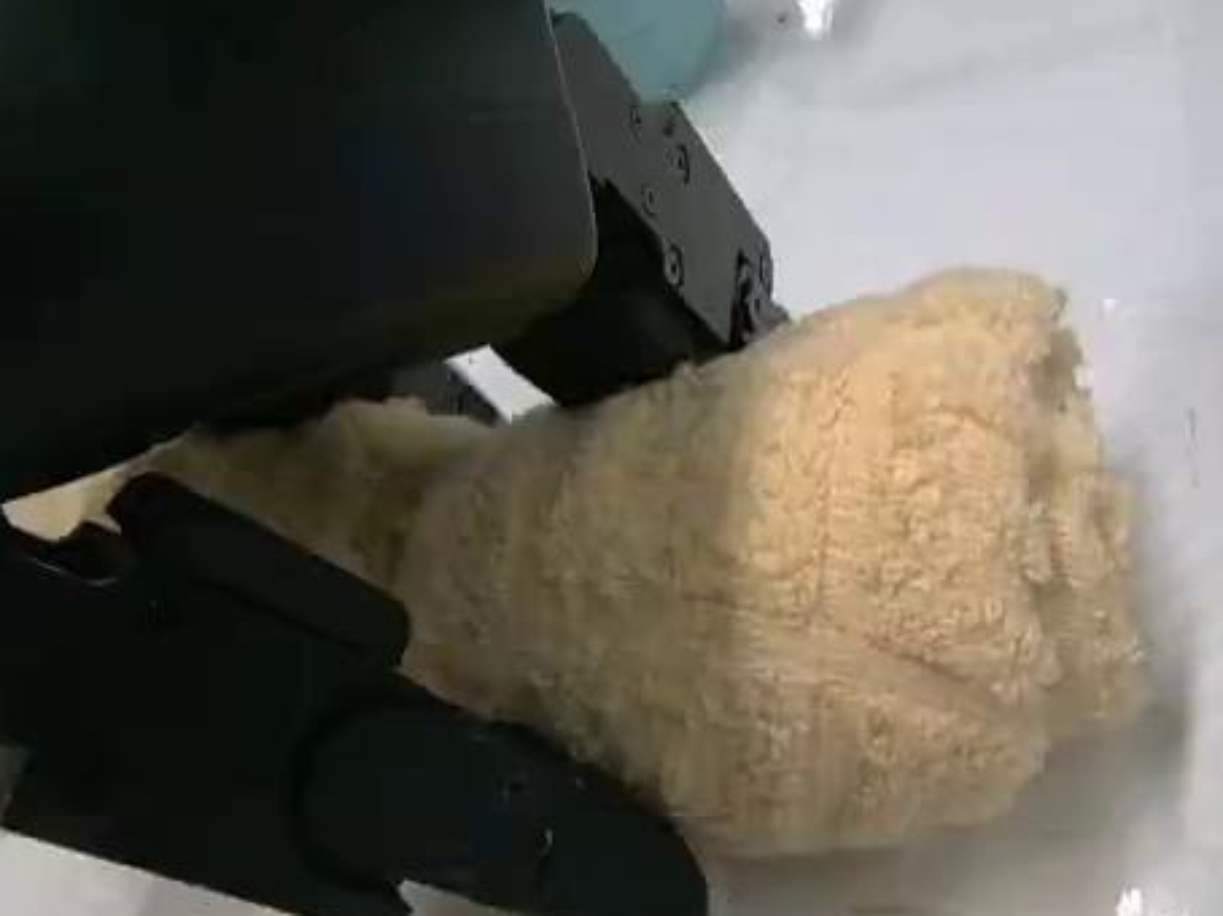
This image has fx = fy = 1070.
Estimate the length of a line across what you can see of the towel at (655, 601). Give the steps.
Actual span ~ 5.1 cm
Edge pixels: (611, 399), (709, 846)
Span in the image = sqrt((709 - 611)**2 + (846 - 399)**2) = 458 px
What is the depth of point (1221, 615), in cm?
13.4
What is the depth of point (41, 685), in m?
0.075
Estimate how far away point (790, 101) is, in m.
0.260
